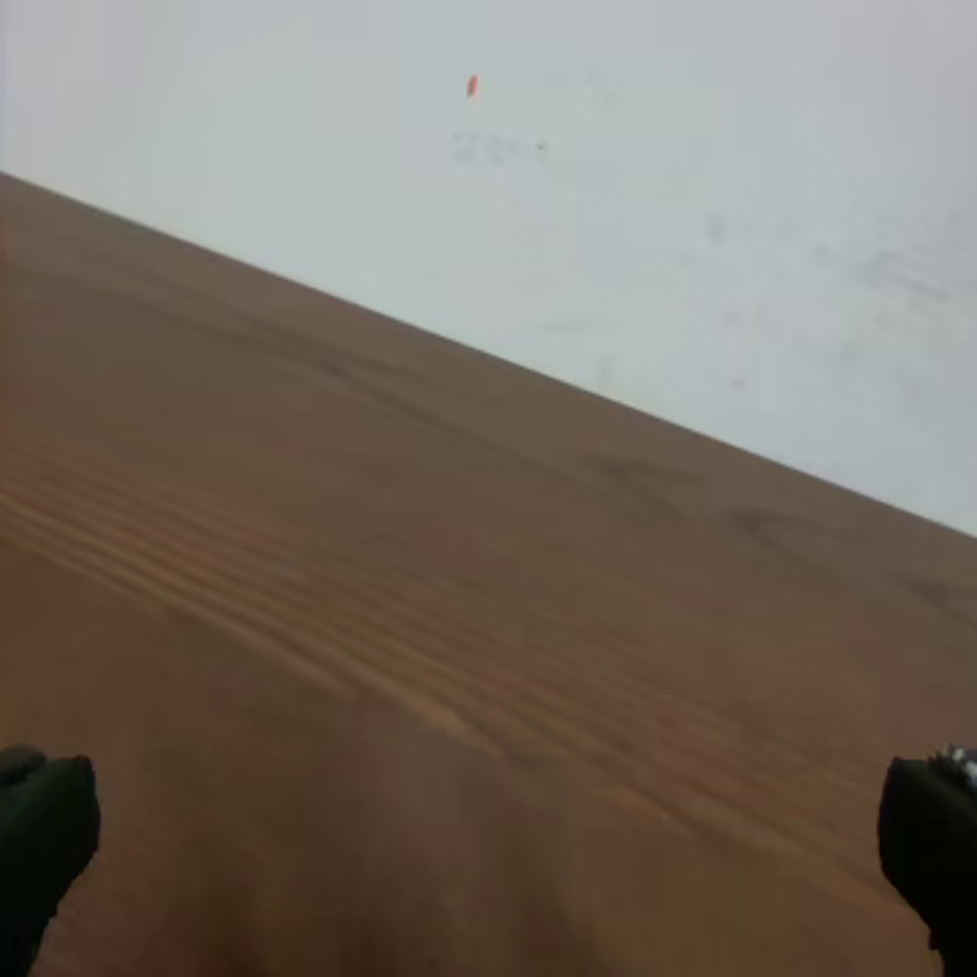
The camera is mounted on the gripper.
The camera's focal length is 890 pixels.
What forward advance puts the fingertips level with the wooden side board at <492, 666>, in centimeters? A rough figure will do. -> It's 22 cm.
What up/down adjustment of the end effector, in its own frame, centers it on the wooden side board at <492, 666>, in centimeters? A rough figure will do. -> The gripper should go 15 cm down.
